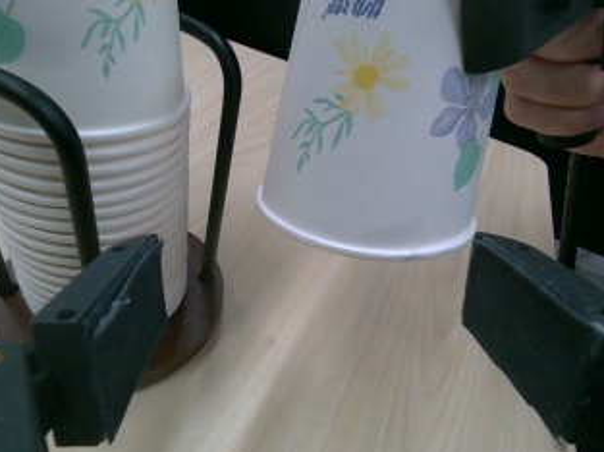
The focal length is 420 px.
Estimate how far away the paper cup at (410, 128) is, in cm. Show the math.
True span ≈ 5.6 cm
Edge pixels: (281, 108), (485, 140)
Span in the image = √((485 − 281)² + (140 − 108)²) = 206 px
Distance from the camera = focal length × true span / span in the image = 420 × 5.6 / 206 = 11.4 cm
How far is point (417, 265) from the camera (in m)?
0.28
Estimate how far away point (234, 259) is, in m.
0.25
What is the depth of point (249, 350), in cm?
20.5
